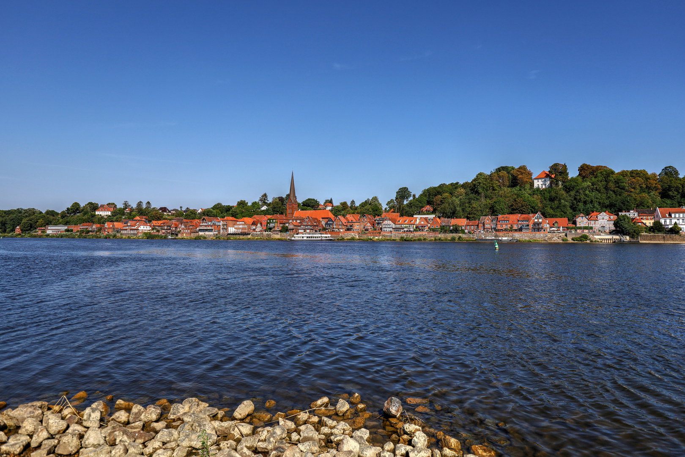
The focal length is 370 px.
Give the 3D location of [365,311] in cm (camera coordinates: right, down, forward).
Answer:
(123, 433, 1922)

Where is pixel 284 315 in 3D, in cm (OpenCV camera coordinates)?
(-287, 430, 1816)

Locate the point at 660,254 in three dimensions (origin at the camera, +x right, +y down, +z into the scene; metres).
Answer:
(56.12, 4.59, 64.88)

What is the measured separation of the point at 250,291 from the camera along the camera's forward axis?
2523 centimetres

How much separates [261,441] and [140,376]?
538cm

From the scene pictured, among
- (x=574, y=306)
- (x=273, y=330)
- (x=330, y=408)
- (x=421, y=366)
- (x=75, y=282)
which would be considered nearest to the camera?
(x=330, y=408)

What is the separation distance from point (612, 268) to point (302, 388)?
1778 inches

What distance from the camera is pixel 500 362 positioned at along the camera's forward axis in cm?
1180

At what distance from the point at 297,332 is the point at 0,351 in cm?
1010

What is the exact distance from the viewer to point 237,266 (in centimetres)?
4278

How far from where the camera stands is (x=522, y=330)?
617 inches

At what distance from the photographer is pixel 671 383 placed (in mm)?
10367

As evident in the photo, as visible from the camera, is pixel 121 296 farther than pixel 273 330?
Yes

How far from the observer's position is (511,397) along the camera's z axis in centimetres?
935

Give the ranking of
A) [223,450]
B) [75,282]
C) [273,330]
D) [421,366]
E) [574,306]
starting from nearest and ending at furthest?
[223,450] → [421,366] → [273,330] → [574,306] → [75,282]

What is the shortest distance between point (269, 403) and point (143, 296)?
17.8 meters

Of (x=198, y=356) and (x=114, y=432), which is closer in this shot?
(x=114, y=432)

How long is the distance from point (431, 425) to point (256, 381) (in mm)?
4906

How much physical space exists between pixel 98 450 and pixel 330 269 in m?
34.0

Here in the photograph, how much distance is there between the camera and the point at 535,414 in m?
8.52

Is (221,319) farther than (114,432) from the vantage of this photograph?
Yes

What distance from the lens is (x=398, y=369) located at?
11.2 metres

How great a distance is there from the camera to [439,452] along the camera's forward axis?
6727mm
